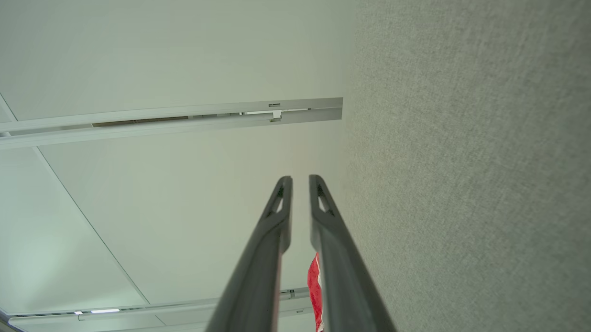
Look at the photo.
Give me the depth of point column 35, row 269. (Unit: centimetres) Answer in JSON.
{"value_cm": 95}
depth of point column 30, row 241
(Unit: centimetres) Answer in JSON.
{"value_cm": 86}
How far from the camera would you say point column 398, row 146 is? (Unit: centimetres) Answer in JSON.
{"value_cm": 23}
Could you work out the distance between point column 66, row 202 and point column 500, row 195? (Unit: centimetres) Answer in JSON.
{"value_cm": 113}
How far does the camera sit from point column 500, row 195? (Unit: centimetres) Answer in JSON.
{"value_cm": 13}
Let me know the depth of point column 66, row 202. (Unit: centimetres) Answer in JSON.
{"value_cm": 78}
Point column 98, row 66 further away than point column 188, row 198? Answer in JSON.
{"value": false}
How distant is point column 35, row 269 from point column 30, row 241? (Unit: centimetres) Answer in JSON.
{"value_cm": 19}
